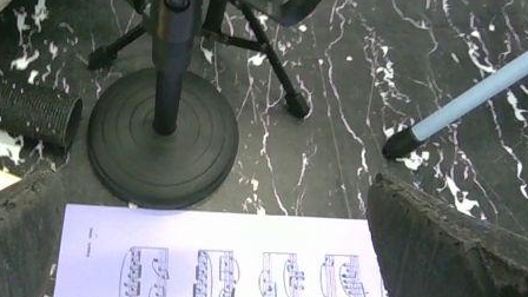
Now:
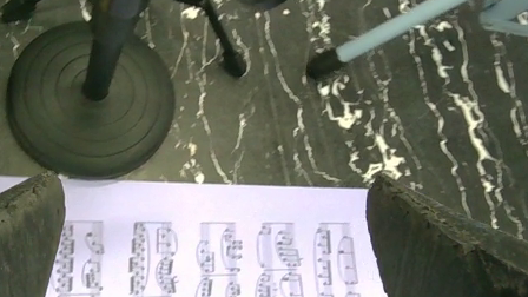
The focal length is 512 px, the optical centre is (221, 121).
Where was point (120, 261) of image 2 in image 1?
[184, 286]
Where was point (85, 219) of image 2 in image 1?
[151, 246]
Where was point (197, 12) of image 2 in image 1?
[262, 59]
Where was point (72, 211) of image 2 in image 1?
[139, 238]
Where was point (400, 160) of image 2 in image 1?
[473, 204]
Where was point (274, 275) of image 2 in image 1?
out of view
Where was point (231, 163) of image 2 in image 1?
[293, 199]
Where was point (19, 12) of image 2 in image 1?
[102, 60]
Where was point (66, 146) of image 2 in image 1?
[136, 175]
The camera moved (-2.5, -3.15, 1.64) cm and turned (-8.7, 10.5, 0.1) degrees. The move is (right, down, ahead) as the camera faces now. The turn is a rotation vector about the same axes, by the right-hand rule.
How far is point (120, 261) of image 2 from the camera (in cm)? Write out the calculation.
Match in image 1: (184, 286)
Lens distortion: small
Corrected for the turn = (184, 286) rotated by (8.7, -10.5, -0.1) degrees = (91, 207)
Parallax in y = 207 - 261 = -54 px
Pixels from centre = 207 - 121 = 86 px
Depth = (focal length * move down - pixels from centre * move ahead) / parallax = (512 * (-3.15) - 86 * 1.64) / (-54) = (-1612.8 - 141.04) / (-54) = -1753.84 / (-54) = 32.5 cm
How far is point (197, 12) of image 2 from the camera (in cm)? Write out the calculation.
Match in image 1: (262, 59)
Lens distortion: small
Corrected for the turn = (262, 59) rotated by (8.7, -10.5, -0.1) degrees = (167, -22)
Parallax in y = -22 - 12 = -34 px
Pixels from centre = -22 - 121 = -143 px
Depth = (focal length * move down - pixels from centre * move ahead) / parallax = (512 * (-3.15) - (-143) * 1.64) / (-34) = (-1612.8 - (-234.52)) / (-34) = -1378.28 / (-34) = 40.5 cm
